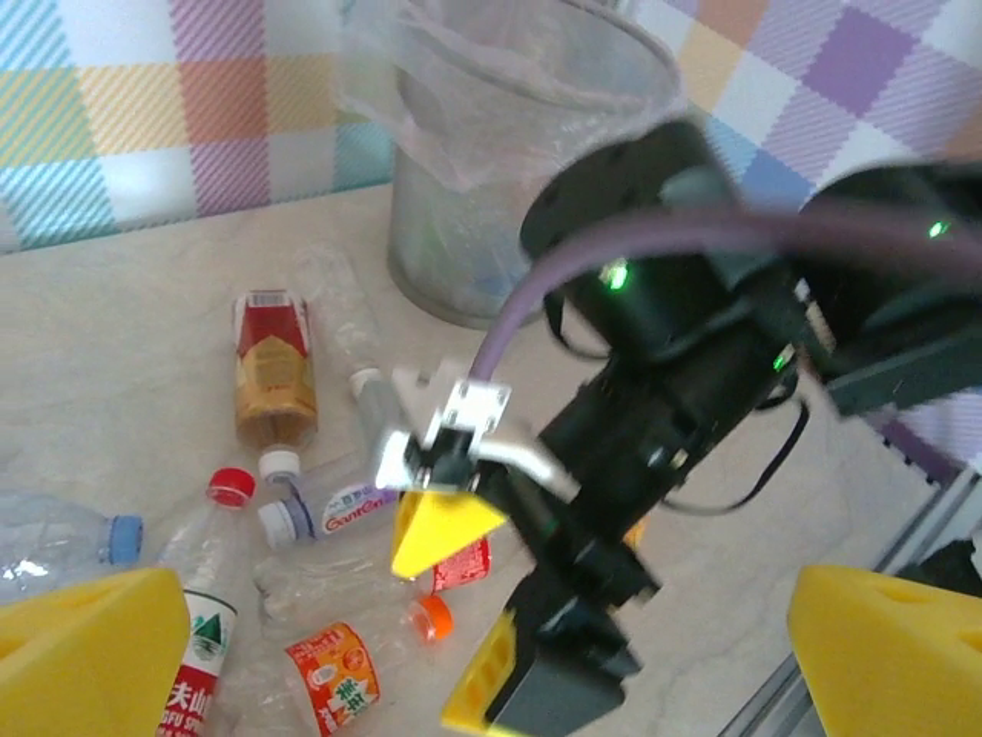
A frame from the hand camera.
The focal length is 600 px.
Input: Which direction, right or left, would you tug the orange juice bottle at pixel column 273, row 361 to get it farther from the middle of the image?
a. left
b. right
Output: a.
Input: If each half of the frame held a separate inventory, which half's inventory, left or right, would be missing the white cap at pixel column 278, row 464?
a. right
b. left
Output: a.
